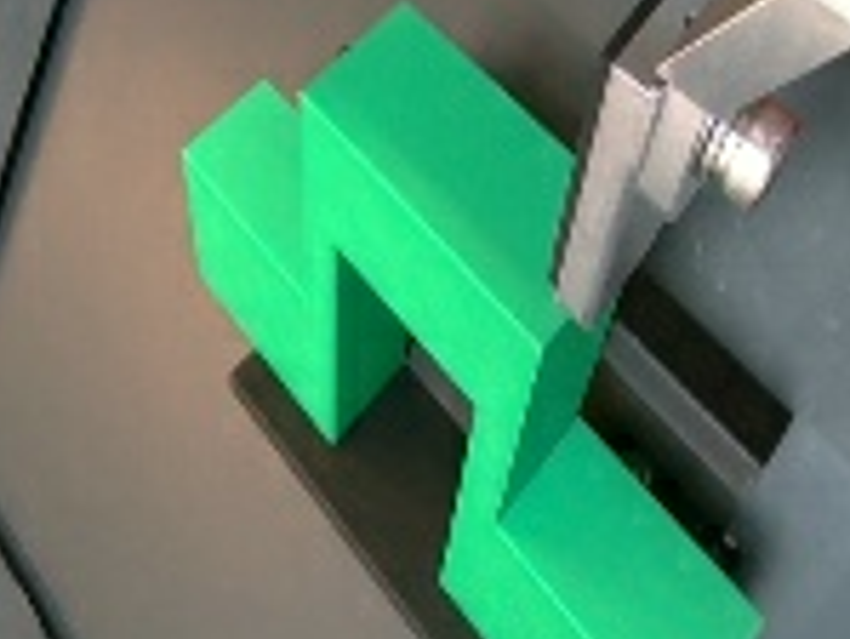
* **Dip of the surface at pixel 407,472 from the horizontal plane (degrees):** 52°
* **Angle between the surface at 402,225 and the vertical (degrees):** 52°
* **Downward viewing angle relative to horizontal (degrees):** 61°
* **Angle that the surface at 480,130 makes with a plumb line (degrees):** 38°
